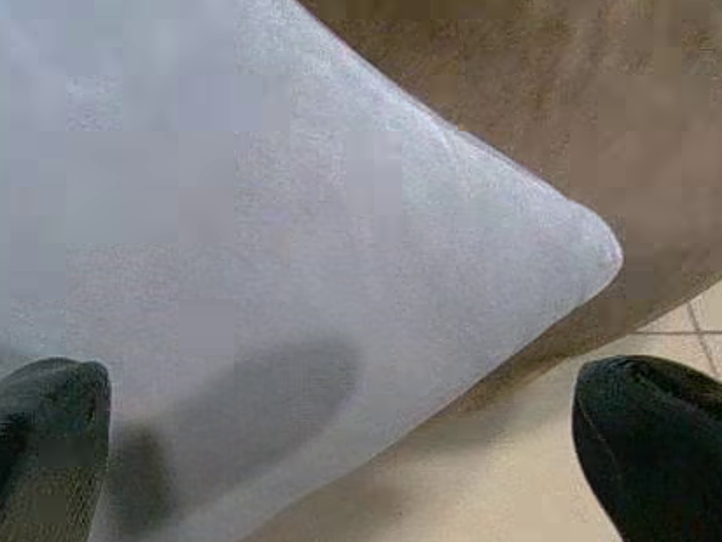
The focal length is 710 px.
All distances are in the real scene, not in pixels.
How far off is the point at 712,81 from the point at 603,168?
5.9 centimetres

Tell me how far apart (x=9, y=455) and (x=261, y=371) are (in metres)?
0.096

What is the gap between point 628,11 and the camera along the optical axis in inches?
10.25

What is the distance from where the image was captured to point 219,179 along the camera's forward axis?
0.157 meters

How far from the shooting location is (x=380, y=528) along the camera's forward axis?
21.67 inches

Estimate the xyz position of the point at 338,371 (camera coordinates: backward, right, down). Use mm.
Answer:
(-174, -6, 25)

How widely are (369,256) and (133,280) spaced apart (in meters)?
0.062

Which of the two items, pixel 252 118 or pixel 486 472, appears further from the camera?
pixel 486 472

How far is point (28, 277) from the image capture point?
0.404ft

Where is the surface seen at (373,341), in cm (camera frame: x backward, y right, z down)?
(-17.7, 0.3, 1.8)

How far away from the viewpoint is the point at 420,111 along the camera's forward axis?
7.75 inches

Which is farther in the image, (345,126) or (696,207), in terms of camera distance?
(696,207)

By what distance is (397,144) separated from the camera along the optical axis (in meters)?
0.181

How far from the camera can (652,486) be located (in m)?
0.088

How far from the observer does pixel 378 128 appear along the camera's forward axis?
179 mm

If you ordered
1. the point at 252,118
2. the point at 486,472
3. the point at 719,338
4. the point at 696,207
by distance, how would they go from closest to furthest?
the point at 252,118 < the point at 696,207 < the point at 486,472 < the point at 719,338

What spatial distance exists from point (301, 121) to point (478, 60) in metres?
0.084

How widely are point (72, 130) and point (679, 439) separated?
0.381 feet

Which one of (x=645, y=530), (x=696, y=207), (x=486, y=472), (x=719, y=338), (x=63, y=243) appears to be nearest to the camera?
(x=645, y=530)

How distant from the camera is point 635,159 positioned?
25.3 cm

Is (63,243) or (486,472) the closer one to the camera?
(63,243)

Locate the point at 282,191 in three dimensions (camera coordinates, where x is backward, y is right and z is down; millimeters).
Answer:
(-166, -19, -18)

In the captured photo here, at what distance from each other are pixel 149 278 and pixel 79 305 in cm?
1.6
